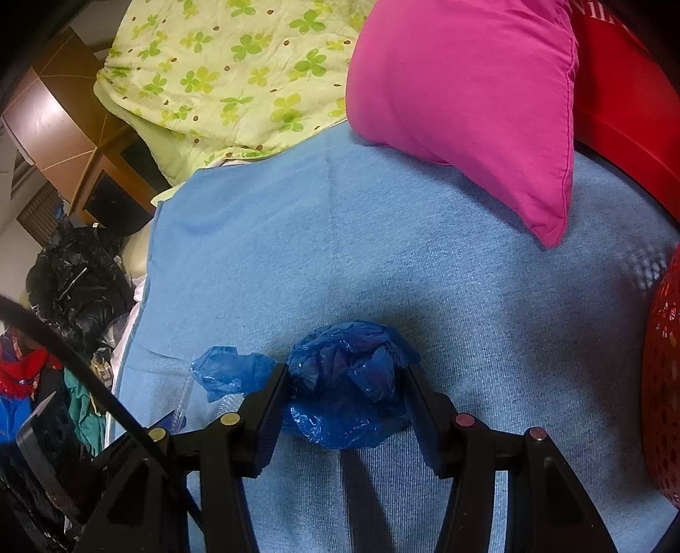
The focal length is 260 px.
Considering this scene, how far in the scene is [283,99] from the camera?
0.542 metres

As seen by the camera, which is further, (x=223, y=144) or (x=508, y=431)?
(x=223, y=144)

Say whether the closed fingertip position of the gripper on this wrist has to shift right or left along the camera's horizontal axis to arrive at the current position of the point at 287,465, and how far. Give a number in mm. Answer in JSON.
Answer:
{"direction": "left", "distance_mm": 39}

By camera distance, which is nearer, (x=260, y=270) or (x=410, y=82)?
(x=410, y=82)

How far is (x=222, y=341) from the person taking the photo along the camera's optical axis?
253mm

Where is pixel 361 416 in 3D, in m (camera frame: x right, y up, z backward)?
(0.008, -0.050, -0.105)

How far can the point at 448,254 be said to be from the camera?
6.94 inches

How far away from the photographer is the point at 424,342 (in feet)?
0.508

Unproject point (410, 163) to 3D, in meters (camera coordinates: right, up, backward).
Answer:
(0.071, 0.146, -0.245)

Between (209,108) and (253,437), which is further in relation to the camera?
(209,108)

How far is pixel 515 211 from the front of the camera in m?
0.153

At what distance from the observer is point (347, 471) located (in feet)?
0.432

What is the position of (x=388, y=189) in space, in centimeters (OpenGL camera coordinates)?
(4.4, 10.8, -23.8)

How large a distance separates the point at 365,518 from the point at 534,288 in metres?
0.176

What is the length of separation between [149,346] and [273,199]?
33.1 centimetres

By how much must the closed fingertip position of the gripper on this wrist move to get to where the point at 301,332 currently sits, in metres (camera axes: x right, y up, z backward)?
(-0.034, 0.011, -0.072)

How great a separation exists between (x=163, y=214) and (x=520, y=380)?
2.451 feet

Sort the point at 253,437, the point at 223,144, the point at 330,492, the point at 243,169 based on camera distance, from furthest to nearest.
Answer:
the point at 223,144, the point at 243,169, the point at 330,492, the point at 253,437

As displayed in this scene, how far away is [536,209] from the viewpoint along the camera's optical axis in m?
0.132

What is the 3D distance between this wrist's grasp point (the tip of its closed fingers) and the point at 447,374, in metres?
0.060

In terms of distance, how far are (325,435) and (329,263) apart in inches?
5.96

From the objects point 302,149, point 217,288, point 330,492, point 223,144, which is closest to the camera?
point 330,492

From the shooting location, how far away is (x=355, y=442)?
0.107m

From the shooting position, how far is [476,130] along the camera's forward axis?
5.23 inches

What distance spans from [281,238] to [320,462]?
233 mm

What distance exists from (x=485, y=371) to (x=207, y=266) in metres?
0.395

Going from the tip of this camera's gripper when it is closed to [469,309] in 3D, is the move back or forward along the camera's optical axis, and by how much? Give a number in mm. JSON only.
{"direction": "forward", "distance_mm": 22}
